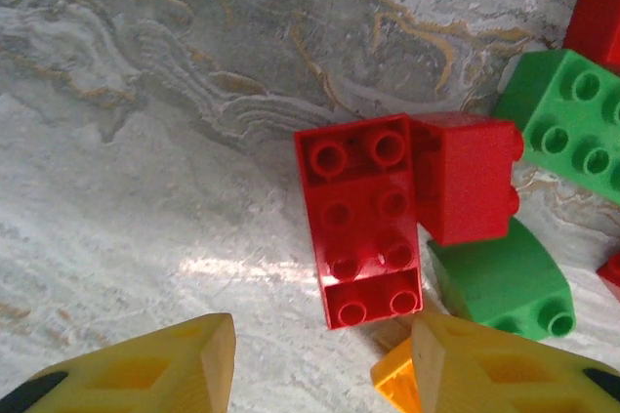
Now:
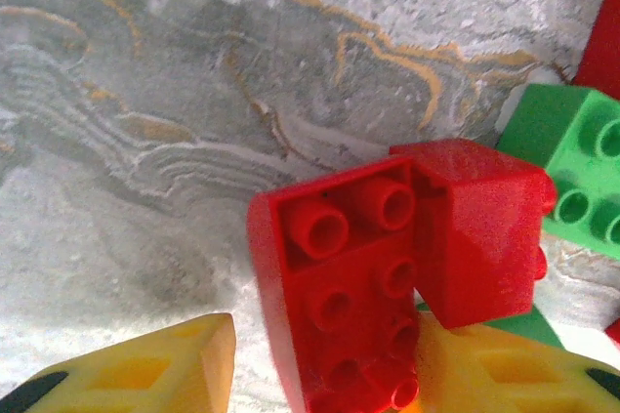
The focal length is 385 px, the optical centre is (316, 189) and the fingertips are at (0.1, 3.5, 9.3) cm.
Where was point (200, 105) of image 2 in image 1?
[271, 66]
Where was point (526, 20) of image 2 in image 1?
[520, 4]
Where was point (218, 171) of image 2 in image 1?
[281, 118]
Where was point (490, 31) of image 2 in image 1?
[492, 12]
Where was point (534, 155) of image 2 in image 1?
[526, 104]
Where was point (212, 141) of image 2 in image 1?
[278, 94]
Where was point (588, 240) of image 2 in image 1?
[569, 171]
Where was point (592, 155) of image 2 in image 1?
[570, 100]
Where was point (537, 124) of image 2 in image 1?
[528, 82]
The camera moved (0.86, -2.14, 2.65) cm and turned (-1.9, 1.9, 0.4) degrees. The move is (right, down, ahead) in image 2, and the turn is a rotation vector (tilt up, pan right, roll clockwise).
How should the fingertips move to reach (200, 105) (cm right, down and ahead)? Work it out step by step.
In image 1: (271, 66)
Lens distortion: small
With the camera's turn undone = (271, 66) rotated by (1.9, -1.9, -0.4) degrees = (257, 52)
Parallax in x = 257 - 200 = 57 px
Pixels from centre = 257 - 316 = -59 px
Depth = (focal length * move right - pixels from centre * move ahead) / parallax = (385 * 0.86 - (-59) * 2.65) / 57 = (331.1 - (-156.35)) / 57 = 487.45 / 57 = 8.6 cm
Right of the camera = (x - centre x) * depth / focal length = (200 - 316) * 8.6 / 385 = -2.6 cm
Down from the camera = (y - centre y) * depth / focal length = (105 - 189) * 8.6 / 385 = -1.9 cm
From the fingertips = (right, down, depth) - fingertips = (-2.6, -1.9, 8.6) - (0.1, 3.5, 9.3) = (-2.7, -5.4, -0.7) cm
Between the fingers? no
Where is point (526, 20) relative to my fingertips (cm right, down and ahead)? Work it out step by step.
In image 1: (520, 4)
Lens distortion: small, but the point shifts too little to triangulate reliably
Depth by eye ≈ 9.1 cm
Right of the camera = (x - centre x) * depth / focal length = (526 - 316) * 9.1 / 385 = 5.0 cm
Down from the camera = (y - centre y) * depth / focal length = (20 - 189) * 9.1 / 385 = -4.0 cm
From the fingertips = (right, down, depth) - fingertips = (5.0, -4.0, 9.1) - (0.1, 3.5, 9.3) = (4.9, -7.5, -0.2) cm
Between the fingers? no
